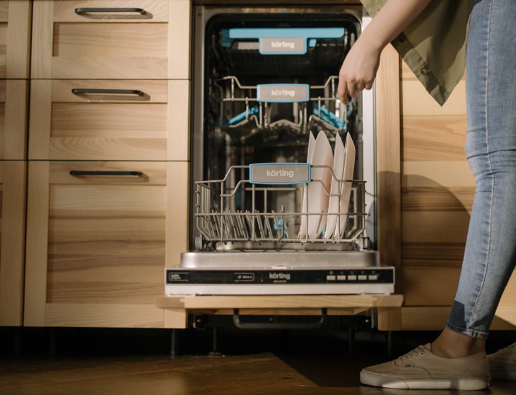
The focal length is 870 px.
the white plate @ <319, 186> maximum length = 0.7 feet.
the white sneaker @ <429, 371> span across = 0.3 feet.
the white sneaker @ <429, 371> depth value = 5.4 feet.
distance camera to the white plate @ <319, 186> = 6.1 feet.
camera range to the dish rack wire @ <267, 217> = 6.3 feet.
the white sneaker @ <429, 371> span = 0.8 feet.
